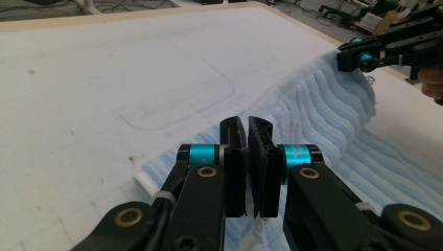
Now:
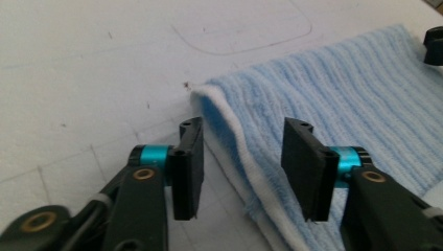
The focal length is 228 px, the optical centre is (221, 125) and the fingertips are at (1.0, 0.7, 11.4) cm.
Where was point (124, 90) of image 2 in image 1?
[83, 172]
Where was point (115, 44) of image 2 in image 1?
[76, 138]
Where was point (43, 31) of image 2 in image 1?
[21, 141]
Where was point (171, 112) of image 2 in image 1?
[119, 181]
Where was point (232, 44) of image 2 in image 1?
[167, 118]
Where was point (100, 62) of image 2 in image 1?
[65, 154]
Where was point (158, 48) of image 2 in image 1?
[108, 134]
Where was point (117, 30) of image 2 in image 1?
[77, 128]
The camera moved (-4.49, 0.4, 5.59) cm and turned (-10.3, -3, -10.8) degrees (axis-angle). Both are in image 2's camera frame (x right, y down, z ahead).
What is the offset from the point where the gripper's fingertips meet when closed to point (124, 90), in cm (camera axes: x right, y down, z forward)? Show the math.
In image 1: (83, 172)
Lens distortion: small
Without the rotation = (83, 172) rotated by (10.3, 3, 10.8) degrees = (98, 105)
Parallax in x = 98 − 124 = -26 px
Pixels from centre = 98 − 221 = -123 px
Depth = (focal length × move right − pixels from centre × move ahead) / parallax = (228 × (-4.49) − (-123) × 5.59) / (-26) = (-1023.72 − (-687.57)) / (-26) = -336.15 / (-26) = 12.9 cm
Right of the camera = (x − centre x) × depth / focal length = (124 − 221) × 12.9 / 228 = -5.5 cm
Down from the camera = (y − centre y) × depth / focal length = (90 − 125) × 12.9 / 228 = -2.0 cm
From the fingertips = (right, down, depth) − fingertips = (-5.5, -2.0, 12.9) − (1.0, 0.7, 11.4) = (-6.5, -2.7, 1.5) cm
Between the fingers? no
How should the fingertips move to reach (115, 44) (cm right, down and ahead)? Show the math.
In image 1: (76, 138)
Lens distortion: small
Without the rotation = (76, 138) rotated by (10.3, 3, 10.8) degrees = (94, 71)
Parallax in y = 71 − 44 = 27 px
Pixels from centre = 71 − 125 = -54 px
Depth = (focal length × move down − pixels from centre × move ahead) / parallax = (228 × 0.4 − (-54) × 5.59) / 27 = (91.2 − (-301.86)) / 27 = 393.06 / 27 = 14.6 cm
Right of the camera = (x − centre x) × depth / focal length = (115 − 221) × 14.6 / 228 = -6.8 cm
Down from the camera = (y − centre y) × depth / focal length = (44 − 125) × 14.6 / 228 = -5.2 cm
From the fingertips = (right, down, depth) − fingertips = (-6.8, -5.2, 14.6) − (1.0, 0.7, 11.4) = (-7.8, -5.9, 3.2) cm
Between the fingers? no
